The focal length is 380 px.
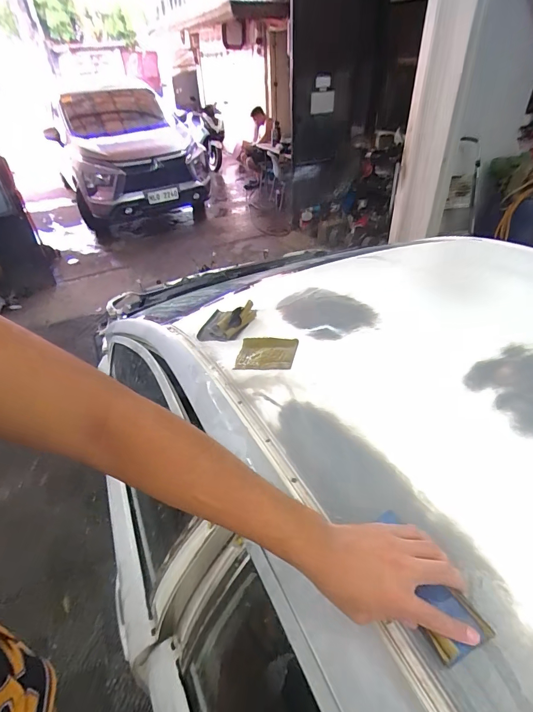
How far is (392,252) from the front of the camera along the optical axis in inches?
46.64

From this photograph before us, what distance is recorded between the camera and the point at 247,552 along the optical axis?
1.740 feet

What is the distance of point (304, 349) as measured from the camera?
783mm

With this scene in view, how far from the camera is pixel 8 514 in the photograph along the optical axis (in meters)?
1.980

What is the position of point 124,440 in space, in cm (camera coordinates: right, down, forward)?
(-12.1, 7.2, 32.8)

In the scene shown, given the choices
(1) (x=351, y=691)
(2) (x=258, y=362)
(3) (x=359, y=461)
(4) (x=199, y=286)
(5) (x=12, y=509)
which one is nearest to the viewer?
(1) (x=351, y=691)

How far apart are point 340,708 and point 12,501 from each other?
2.190 metres

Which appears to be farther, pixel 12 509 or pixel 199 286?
pixel 12 509

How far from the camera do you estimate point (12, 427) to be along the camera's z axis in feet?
0.941

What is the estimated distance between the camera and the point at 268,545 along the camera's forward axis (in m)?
0.371

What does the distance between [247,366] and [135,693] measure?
4.932ft

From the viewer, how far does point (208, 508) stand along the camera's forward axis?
0.357 metres

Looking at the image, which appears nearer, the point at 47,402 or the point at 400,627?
the point at 47,402

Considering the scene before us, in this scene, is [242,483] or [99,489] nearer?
[242,483]

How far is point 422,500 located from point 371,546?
14.5 centimetres

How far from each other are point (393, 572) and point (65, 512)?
2.087 m

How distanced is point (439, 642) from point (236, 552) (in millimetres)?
279

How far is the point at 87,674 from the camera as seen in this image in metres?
1.486

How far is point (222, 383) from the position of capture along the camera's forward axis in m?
0.730

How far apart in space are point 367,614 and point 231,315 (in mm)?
625

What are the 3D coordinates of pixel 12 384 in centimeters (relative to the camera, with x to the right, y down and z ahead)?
(-17.8, 2.0, 26.8)

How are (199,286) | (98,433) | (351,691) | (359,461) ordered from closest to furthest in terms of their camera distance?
(98,433), (351,691), (359,461), (199,286)

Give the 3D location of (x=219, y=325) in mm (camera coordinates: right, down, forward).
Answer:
(-106, -69, 857)
